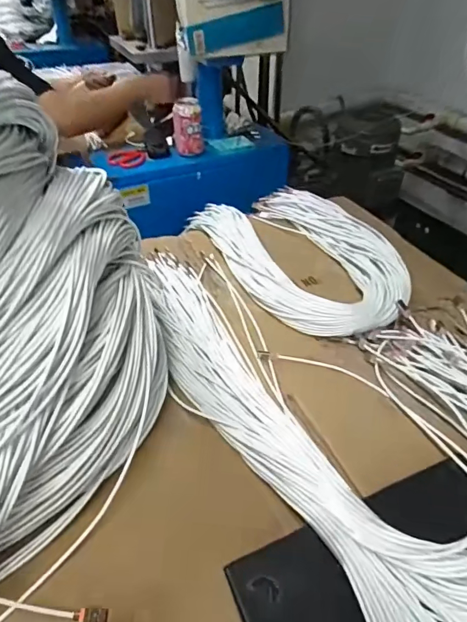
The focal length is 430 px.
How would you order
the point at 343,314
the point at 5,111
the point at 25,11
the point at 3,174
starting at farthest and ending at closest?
the point at 25,11
the point at 343,314
the point at 3,174
the point at 5,111

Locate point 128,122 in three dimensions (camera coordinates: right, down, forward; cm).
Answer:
(-29.4, -52.8, 119.7)

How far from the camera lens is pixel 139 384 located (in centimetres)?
41.5

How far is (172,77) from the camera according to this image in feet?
3.924

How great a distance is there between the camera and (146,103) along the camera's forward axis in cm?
129.8

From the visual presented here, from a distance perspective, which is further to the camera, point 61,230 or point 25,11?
point 25,11

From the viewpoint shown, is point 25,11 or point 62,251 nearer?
point 62,251

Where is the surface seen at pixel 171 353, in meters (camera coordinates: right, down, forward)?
(-0.079, 0.054, 0.543)

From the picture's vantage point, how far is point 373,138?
1.440 metres

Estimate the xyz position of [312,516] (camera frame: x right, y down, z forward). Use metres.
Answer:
(0.067, 0.175, 0.364)

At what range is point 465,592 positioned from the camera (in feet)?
1.035

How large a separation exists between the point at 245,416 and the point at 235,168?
74.0 centimetres

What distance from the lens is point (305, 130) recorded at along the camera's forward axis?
1.993 meters

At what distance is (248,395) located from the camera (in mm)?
473

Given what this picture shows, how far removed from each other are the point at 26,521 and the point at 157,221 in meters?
0.746

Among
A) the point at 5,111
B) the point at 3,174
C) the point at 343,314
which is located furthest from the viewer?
the point at 343,314

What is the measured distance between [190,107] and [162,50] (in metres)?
0.311

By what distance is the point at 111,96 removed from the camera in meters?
1.038

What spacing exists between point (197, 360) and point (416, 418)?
0.259 metres

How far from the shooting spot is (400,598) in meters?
0.314

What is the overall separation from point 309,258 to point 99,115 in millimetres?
656

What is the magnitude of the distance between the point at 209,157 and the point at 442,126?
5.725 feet

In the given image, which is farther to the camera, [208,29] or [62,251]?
[208,29]
